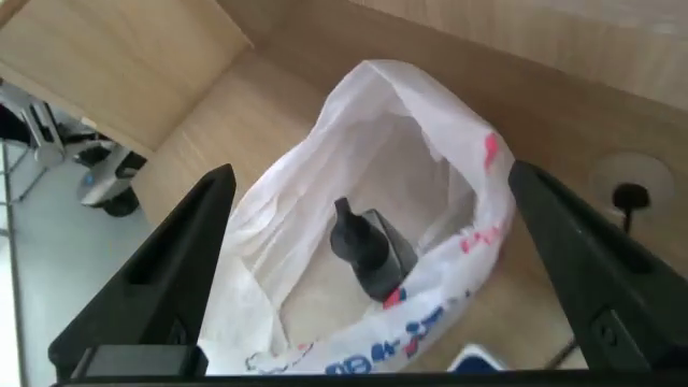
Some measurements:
**Is the camera more than 0.2m away from pixel 124,20?**
yes

**How long would a straight line from pixel 162,239 to pixel 396,26 be in meters? Just the number.**
0.495

**Checking: how far is pixel 396,26 from my camera right now in meters? Just the number.**
0.496

**Distance from camera: which is greater, pixel 230,357 or pixel 162,239?**
pixel 230,357

**What is the depth value of pixel 682,296 in meters? Just the number.**
0.067

**From where the camera is, is pixel 524,62 the more distant one compared to pixel 504,283?**
yes

